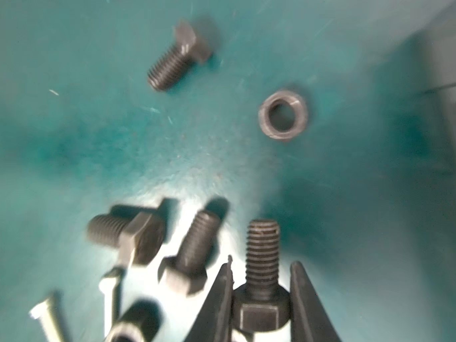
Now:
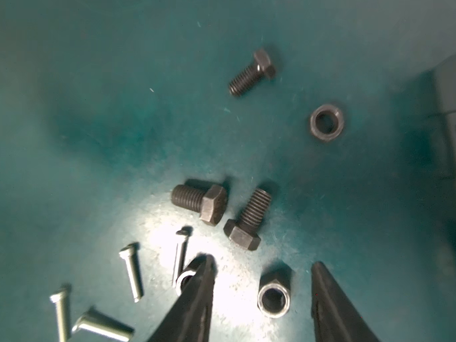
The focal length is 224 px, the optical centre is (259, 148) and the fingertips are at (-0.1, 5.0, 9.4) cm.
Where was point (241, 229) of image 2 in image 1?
[176, 270]
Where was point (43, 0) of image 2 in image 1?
out of view
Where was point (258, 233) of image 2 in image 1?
[206, 269]
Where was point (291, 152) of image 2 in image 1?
[243, 158]
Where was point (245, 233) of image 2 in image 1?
[181, 275]
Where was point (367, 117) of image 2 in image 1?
[339, 103]
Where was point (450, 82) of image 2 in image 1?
[449, 45]
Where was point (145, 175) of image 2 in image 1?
[59, 205]
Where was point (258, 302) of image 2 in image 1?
out of view
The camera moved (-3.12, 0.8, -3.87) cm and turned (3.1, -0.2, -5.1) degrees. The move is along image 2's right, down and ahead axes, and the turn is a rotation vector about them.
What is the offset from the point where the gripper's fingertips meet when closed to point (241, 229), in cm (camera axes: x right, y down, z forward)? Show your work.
Same point in image 1: (176, 270)
Lens distortion: small
With the camera's turn undone = (176, 270) rotated by (-3.1, 0.2, 5.1) degrees = (163, 278)
Disparity in x = 163 - 241 = -78 px
Pixels from centre = 163 - 259 = -96 px
Depth = (focal length × move right - pixels from centre × move ahead) / disparity = (224 × (-3.12) - (-96) × (-3.87)) / (-78) = (-698.88 - 371.52) / (-78) = -1070.4 / (-78) = 13.7 cm
Right of the camera ≈ -1.1 cm
Down from the camera ≈ 4.6 cm
From the fingertips = (right, down, depth) - fingertips = (-1.1, 4.6, 13.7) - (-0.1, 5.0, 9.4) = (-1.0, -0.4, 4.3) cm
Is that point where the fingertips would close? no
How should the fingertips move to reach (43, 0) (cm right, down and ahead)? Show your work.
Same point in image 1: out of view, so can't triangulate
Depth ≈ 17.3 cm
Right of the camera ≈ -16.8 cm
Down from the camera ≈ -10.7 cm
From the fingertips = (right, down, depth) - fingertips = (-16.8, -10.7, 17.3) - (-0.1, 5.0, 9.4) = (-16.7, -15.7, 7.9) cm
Is that point where the fingertips would close? no
